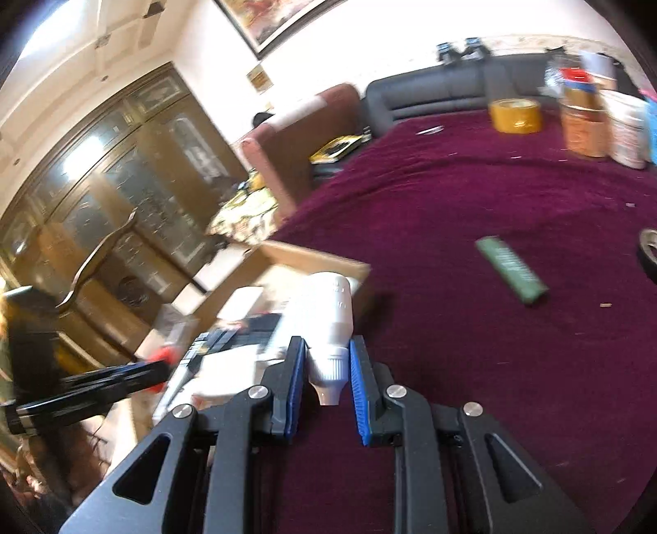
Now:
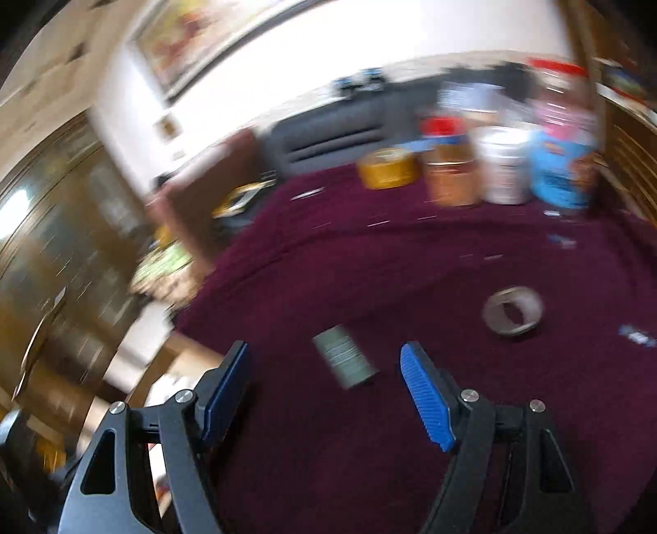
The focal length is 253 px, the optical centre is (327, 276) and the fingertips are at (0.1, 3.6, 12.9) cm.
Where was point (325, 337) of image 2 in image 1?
[487, 243]
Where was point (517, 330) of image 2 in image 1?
out of view
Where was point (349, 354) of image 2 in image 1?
[516, 264]
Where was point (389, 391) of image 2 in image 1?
[571, 307]
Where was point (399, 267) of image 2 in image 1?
[546, 194]
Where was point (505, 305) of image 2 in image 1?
[650, 247]
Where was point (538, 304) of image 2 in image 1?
out of view
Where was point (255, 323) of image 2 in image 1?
[381, 232]
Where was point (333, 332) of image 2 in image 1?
[492, 242]
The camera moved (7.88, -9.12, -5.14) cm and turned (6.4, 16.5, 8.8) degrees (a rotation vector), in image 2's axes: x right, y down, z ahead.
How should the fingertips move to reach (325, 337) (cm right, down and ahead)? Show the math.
Same point in image 1: (487, 243)
Lens distortion: too large to triangulate
Estimated depth ≈ 29.2 cm
Right of the camera ≈ -0.2 cm
Down from the camera ≈ 7.2 cm
From the fingertips = (right, down, depth) - fingertips = (-0.2, 7.2, 29.2) - (0.1, 3.6, 12.9) = (-0.3, 3.6, 16.3) cm
Between the fingers? no
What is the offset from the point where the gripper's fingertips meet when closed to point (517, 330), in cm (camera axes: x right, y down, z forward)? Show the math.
Same point in image 1: out of view, so can't triangulate
Estimated depth ≈ 18.6 cm
Right of the camera ≈ 18.0 cm
Down from the camera ≈ 5.1 cm
From the fingertips = (right, down, depth) - fingertips = (18.0, 5.1, 18.6) - (0.1, 3.6, 12.9) = (17.9, 1.5, 5.7) cm
Between the fingers? no
